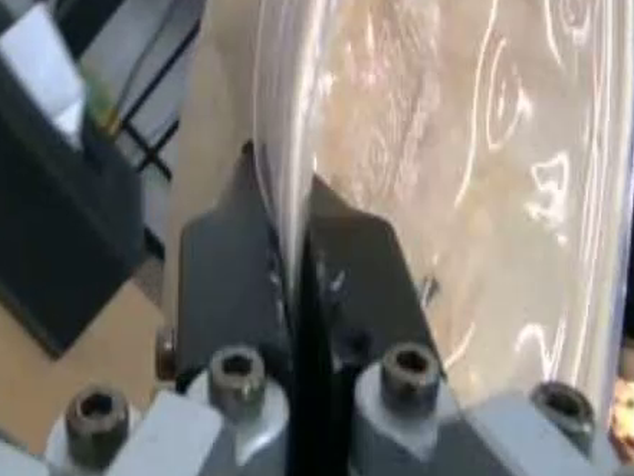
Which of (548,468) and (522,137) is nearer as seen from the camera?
(548,468)

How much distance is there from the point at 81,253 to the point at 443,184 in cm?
36.5

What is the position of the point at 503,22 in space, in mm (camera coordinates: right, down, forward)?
(47, -42, 188)

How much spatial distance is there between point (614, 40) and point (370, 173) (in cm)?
7.3

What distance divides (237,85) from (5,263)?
0.393 meters

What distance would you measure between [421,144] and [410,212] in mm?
13

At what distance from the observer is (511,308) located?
19.3cm

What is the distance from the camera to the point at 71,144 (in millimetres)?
495

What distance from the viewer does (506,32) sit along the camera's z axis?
0.188m

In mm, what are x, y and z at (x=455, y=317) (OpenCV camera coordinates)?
(35, 15, 189)

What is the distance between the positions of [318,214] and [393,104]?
57 mm

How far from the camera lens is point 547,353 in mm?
195

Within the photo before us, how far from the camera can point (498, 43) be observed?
188mm

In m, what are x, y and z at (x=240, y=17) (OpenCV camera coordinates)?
(-0.017, -0.036, 0.151)

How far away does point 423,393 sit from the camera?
98 millimetres

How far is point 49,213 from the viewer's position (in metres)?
0.473

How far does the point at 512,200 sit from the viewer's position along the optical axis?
0.633 ft

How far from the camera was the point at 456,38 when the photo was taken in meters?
0.184

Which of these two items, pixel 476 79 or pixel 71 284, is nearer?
pixel 476 79

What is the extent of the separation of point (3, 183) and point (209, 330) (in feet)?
1.340

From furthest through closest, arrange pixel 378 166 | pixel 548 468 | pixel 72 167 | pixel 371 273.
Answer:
pixel 72 167 > pixel 378 166 > pixel 371 273 > pixel 548 468

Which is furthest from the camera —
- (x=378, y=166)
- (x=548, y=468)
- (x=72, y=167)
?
(x=72, y=167)

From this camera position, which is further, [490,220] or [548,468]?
[490,220]
